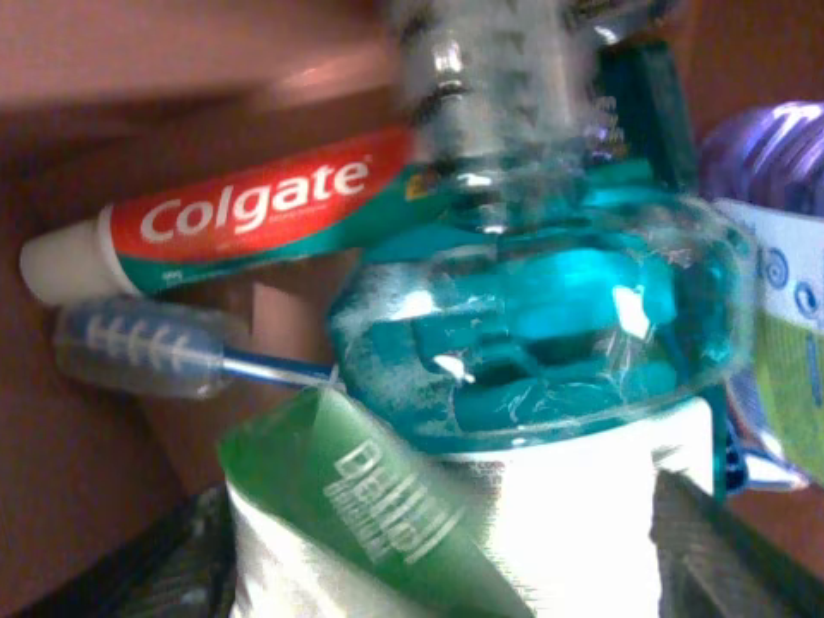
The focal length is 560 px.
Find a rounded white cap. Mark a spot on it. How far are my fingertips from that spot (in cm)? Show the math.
Where the fingertips would meet: pixel (421, 511), depth ≈ 9.5 cm
Rounded white cap: pixel (62, 260), depth ≈ 11.5 cm
Ahead = object depth - fingertip depth = 11.5 - 9.5 = 2.0 cm
Right of the fingertips ≈ -7.5 cm
Down from the fingertips ≈ -4.5 cm
Distance = √(ahead² + right² + down²) = √(2.0² + (-7.5)² + (-4.5)²) = 9.0 cm
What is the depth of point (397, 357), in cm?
9.6
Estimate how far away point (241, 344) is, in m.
0.128
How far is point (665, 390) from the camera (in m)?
0.102
